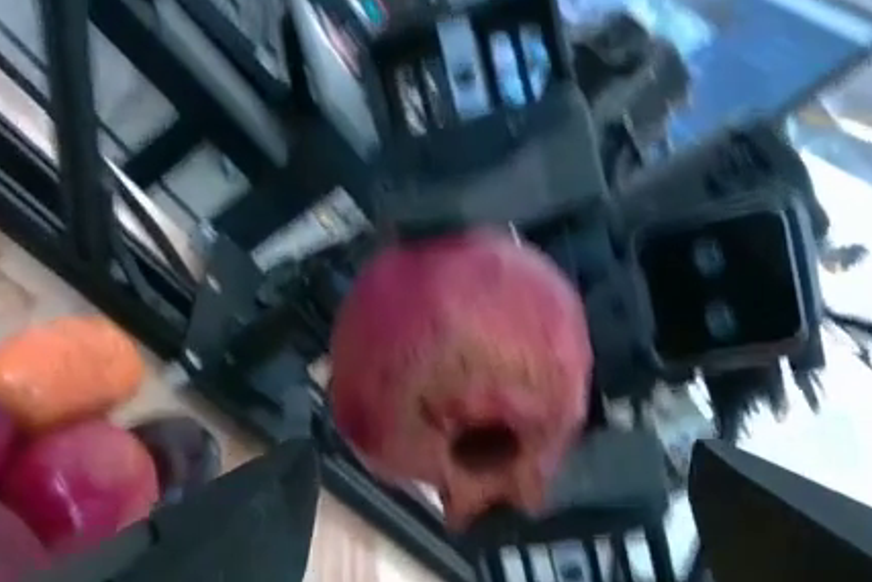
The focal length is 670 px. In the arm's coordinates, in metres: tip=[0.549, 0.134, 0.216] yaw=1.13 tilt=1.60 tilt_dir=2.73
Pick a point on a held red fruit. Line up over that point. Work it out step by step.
Held red fruit: pixel (458, 380)
Spot straight below the gripper: below the picture
Gap right in the picture ≈ -0.019 m
Gap up in the picture ≈ -0.008 m (as if seen from straight overhead; perspective puts the point's pixel above the landing spot)
Picture right, in the arm's axes = (cos(yaw), sin(yaw)) = (cos(1.13), sin(1.13)) = (0.427, 0.904)
Picture up, in the arm's axes = (-sin(yaw), cos(yaw)) = (-0.904, 0.427)
Move = gap right · picture right + gap up · picture up = -0.019 · (0.427, 0.904) + (-0.008) · (-0.904, 0.427) = (-0.001, -0.021) m
Target = tip + move = (0.549, 0.134) + (-0.001, -0.021) = (0.548, 0.113) m
Distance to move = √((-0.001)² + (-0.021)²) = 0.021 m
Lined up before moving (within 0.02 m)? 0.021 ≥ 0.02, so no
